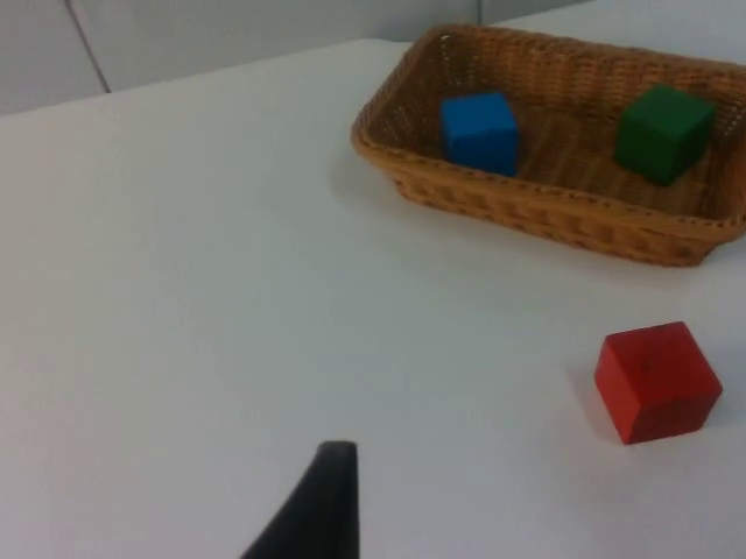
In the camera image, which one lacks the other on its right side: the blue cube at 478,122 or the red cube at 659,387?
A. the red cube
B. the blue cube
A. the red cube

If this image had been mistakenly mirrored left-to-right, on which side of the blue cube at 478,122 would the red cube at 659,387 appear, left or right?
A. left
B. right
A. left

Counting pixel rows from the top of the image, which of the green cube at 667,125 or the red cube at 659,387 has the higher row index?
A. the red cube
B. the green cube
A. the red cube

